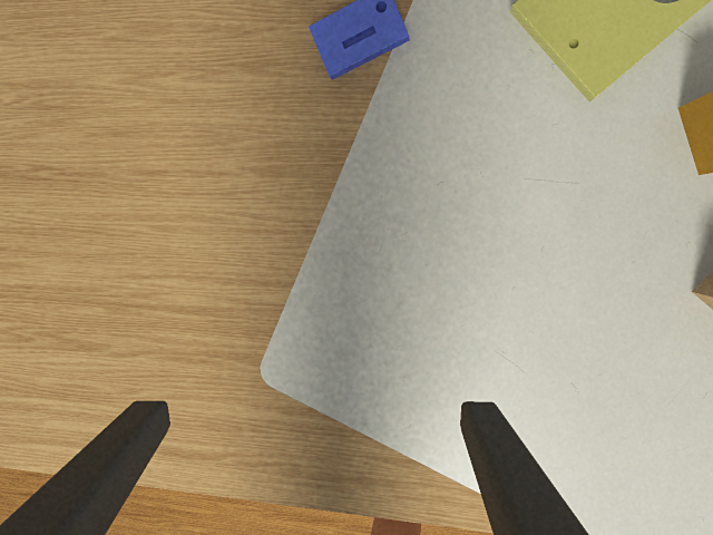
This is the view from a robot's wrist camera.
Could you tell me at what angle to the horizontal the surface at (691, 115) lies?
90 deg
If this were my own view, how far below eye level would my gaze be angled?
79 deg
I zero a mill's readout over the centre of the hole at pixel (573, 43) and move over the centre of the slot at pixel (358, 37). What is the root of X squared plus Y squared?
5.5 inches
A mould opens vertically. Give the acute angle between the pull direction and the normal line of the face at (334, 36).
0 deg
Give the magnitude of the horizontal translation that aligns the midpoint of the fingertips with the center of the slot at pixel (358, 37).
6.7 inches
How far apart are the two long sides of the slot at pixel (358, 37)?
0.2 inches
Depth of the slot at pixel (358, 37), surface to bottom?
0.2 inches
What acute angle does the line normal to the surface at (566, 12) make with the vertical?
0 deg
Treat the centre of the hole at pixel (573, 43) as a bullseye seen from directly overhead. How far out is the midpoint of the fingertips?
7.4 inches
